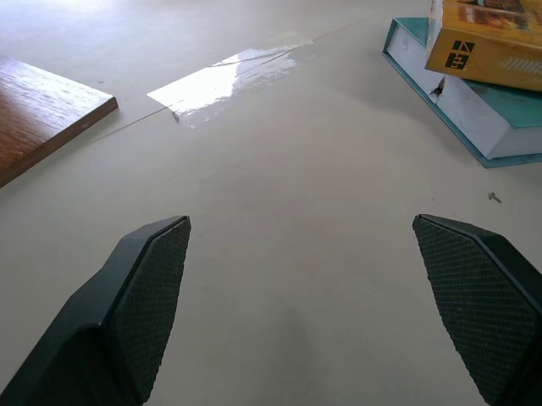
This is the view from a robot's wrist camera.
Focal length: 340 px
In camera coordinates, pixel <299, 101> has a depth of 25.2 centimeters.
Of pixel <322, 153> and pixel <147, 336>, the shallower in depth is pixel <147, 336>.
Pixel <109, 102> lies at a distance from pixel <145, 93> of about 2.9 centimeters.
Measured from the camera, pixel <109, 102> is 23.0 centimeters away.
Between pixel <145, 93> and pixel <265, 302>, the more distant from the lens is pixel <145, 93>.
